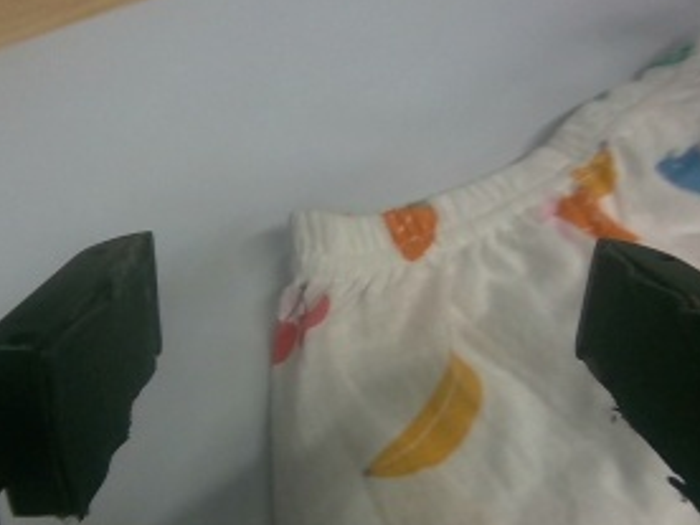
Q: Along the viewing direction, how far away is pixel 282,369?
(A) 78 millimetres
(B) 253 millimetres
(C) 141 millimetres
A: C
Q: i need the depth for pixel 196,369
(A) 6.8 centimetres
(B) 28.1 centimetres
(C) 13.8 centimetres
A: C
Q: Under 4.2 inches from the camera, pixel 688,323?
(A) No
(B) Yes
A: B
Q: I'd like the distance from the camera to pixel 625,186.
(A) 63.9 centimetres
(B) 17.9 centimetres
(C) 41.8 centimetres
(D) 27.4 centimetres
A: B
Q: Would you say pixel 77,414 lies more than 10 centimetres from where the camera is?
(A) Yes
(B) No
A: B
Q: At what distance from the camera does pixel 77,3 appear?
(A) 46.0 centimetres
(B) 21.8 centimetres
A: B
